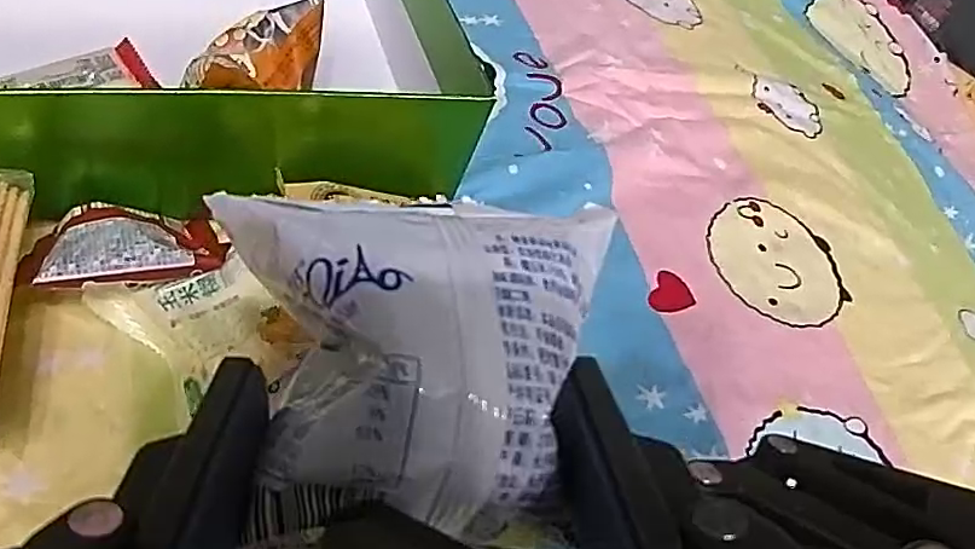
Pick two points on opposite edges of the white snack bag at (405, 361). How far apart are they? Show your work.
Real span ≈ 4.6 cm
Opposite edges: (399, 509), (412, 206)
Apparent span = √((412 - 399)² + (509 - 206)²) = 303 px
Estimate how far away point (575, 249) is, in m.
0.12
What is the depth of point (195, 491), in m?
0.08
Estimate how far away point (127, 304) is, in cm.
26.2
